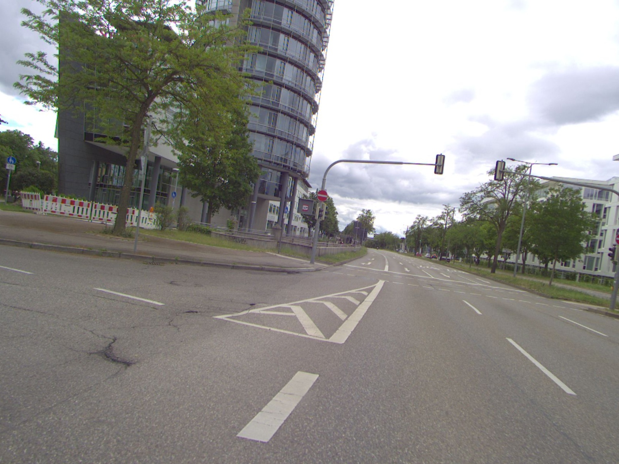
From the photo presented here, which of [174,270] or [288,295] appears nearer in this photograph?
[288,295]

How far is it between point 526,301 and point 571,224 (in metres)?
11.3

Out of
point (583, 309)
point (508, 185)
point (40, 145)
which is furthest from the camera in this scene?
point (40, 145)

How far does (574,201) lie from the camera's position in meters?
23.1

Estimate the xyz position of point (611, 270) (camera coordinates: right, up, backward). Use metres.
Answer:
(45.57, -5.58, -54.61)

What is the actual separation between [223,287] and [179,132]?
1272cm

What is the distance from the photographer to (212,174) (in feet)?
101

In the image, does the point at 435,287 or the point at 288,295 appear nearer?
the point at 288,295

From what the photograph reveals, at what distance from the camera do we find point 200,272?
448 inches

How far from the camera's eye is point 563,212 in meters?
23.5

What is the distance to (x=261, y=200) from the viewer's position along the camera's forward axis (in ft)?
219

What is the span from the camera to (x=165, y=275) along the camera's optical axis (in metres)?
9.80

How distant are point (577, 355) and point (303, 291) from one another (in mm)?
6311

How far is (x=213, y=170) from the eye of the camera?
3010 centimetres

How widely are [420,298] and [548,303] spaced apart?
27.5 feet

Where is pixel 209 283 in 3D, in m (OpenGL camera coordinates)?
(-2.46, -1.22, -9.59)

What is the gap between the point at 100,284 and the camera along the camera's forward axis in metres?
7.48

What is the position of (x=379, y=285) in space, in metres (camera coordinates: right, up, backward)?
(2.70, -1.99, -14.52)

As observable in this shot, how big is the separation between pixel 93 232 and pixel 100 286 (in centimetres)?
924

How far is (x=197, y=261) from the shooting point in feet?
42.6

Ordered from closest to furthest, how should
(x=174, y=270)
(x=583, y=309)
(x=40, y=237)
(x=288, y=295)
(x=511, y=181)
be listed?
(x=288, y=295), (x=174, y=270), (x=40, y=237), (x=583, y=309), (x=511, y=181)

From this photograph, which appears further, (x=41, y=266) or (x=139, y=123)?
(x=139, y=123)

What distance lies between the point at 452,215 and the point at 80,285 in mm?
67723
